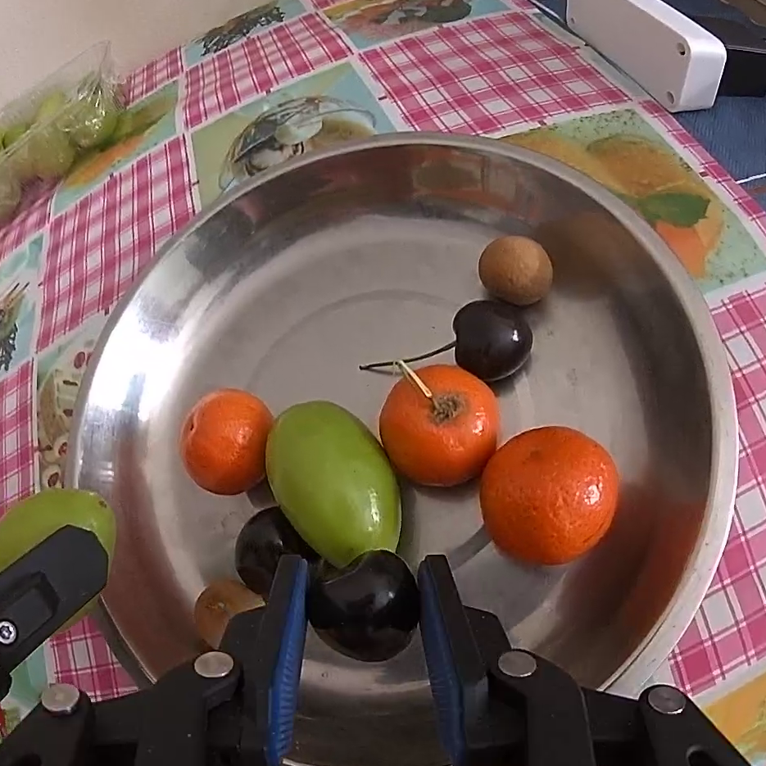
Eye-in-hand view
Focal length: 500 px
(1) In which direction, leftward or rightward from the camera, would a sideways sweep of the dark cherry located at (361, 609) bring it into contact with the small brown fruit located at (516, 272)?
Solution: rightward
(2) To put a marker next to the dark cherry located at (361, 609) on the side nearest the small brown fruit located at (516, 272), should it go on the right or left of the dark cherry located at (361, 609) in the photo?
Solution: right
(3) If you convert top-origin pixel y to y-up coordinates using y' = height - y, which has the smaller y', the dark cherry located at (361, 609) or the small brown fruit located at (516, 272)?
Solution: the dark cherry
